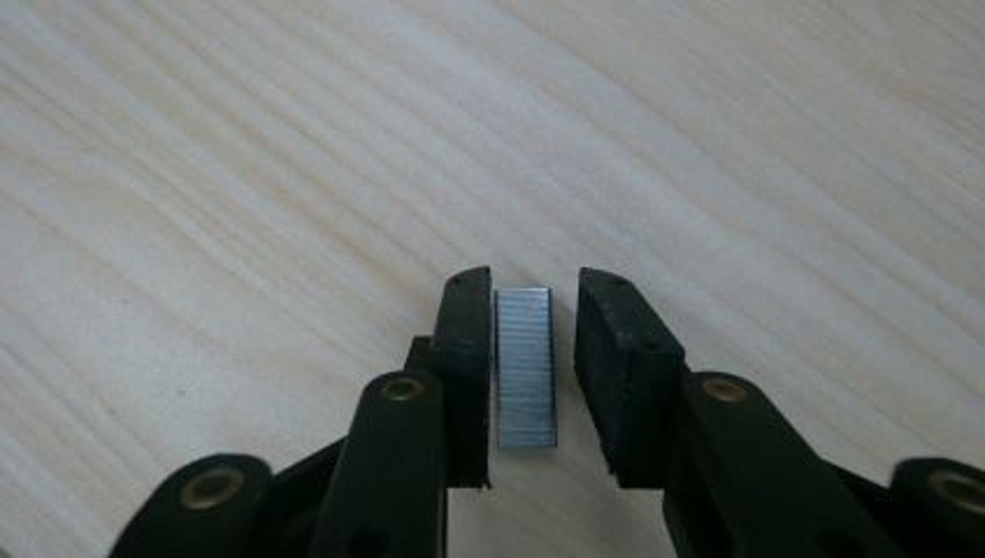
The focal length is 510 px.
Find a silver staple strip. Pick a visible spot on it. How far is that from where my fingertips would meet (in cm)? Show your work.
Where the fingertips would meet: at (531, 308), depth ≈ 11.2 cm
Silver staple strip: at (523, 340), depth ≈ 9.3 cm
Ahead = object depth - fingertip depth = 9.3 - 11.2 = -1.9 cm
Right of the fingertips ≈ -0.3 cm
Down from the fingertips ≈ 0.5 cm
Distance = sqrt(ahead^2 + right^2 + down^2) = sqrt((-1.9)^2 + (-0.3)^2 + 0.5^2) = 2.0 cm
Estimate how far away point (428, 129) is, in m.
0.13
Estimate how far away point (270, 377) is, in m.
0.12
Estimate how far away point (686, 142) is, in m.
0.12
